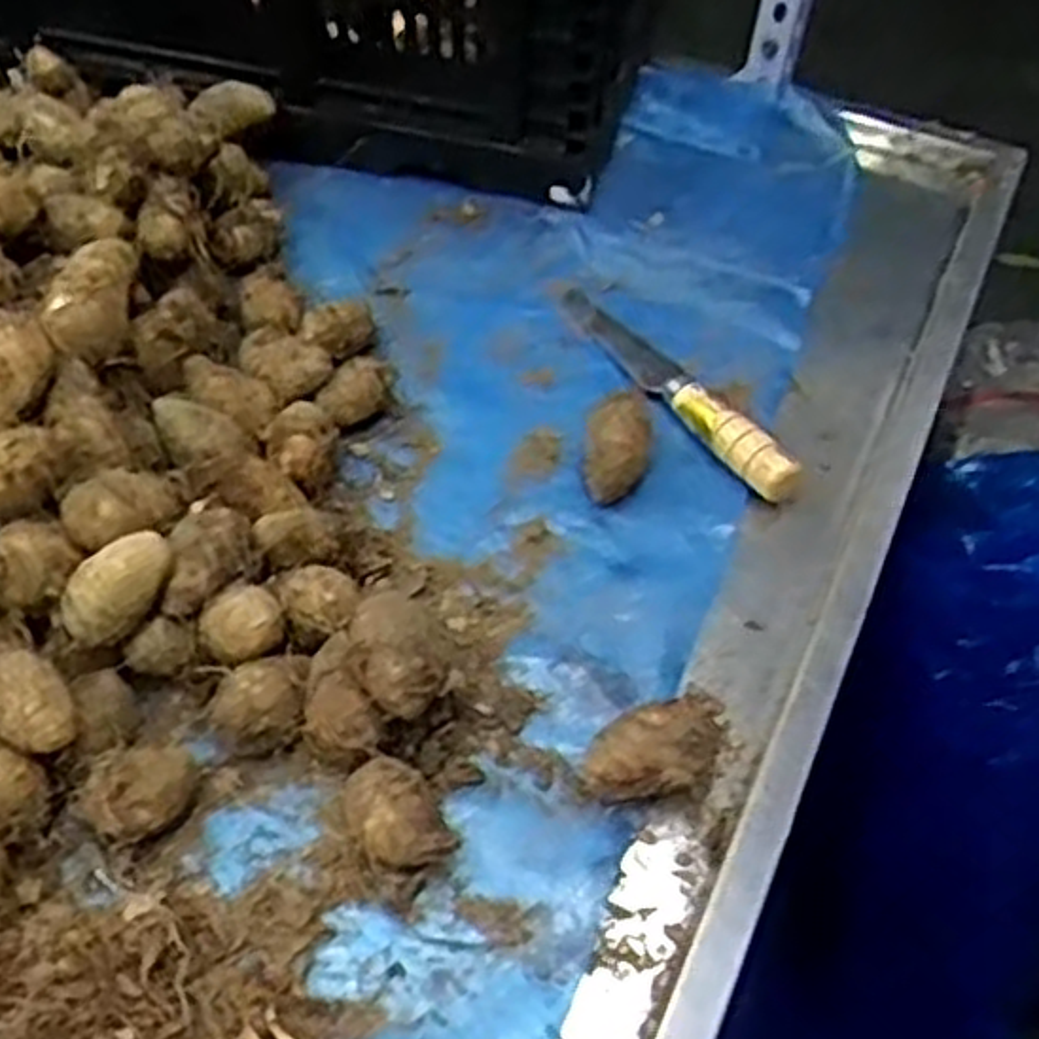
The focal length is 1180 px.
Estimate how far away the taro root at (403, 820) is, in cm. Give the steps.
Opposite edges: (359, 766), (433, 863)
Real span across the view ≈ 5.0 cm
Span in the image = √((433 − 359)² + (863 − 766)²) = 122 px
Depth = focal length × real span / span in the image = 1180 × 5.0 / 122 = 48.4 cm
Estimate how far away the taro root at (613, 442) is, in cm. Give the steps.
Opposite edges: (624, 391), (611, 506)
Real span across the view ≈ 6.1 cm
Span in the image = √((624 − 611)² + (506 − 391)²) = 116 px
Depth = focal length × real span / span in the image = 1180 × 6.1 / 116 = 62.1 cm
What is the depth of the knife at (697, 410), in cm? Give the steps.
Opposite edges: (570, 288), (793, 493)
Real span across the view ≈ 17.0 cm
Span in the image = √((793 − 570)² + (493 − 288)²) = 303 px
Depth = focal length × real span / span in the image = 1180 × 17.0 / 303 = 66.2 cm
